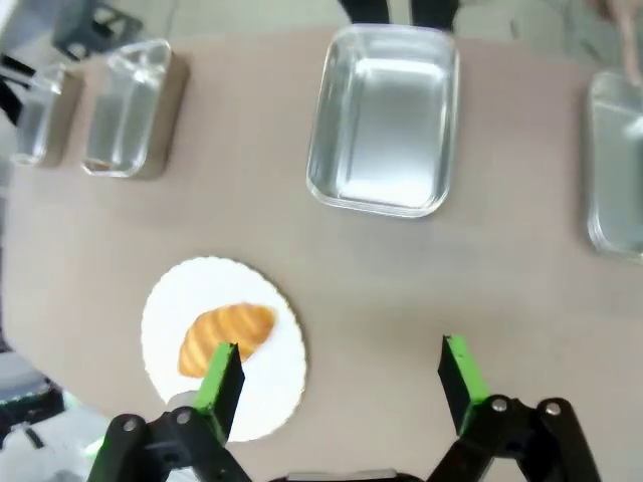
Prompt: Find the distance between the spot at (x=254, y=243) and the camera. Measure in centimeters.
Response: 39.6

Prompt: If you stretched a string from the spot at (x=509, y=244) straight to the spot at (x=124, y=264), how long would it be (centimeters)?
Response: 47.6

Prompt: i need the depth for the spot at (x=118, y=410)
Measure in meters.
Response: 0.460

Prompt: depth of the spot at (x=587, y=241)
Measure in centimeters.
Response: 29.8

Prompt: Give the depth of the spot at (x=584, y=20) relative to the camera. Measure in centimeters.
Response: 98.4

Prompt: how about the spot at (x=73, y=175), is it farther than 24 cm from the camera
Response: Yes

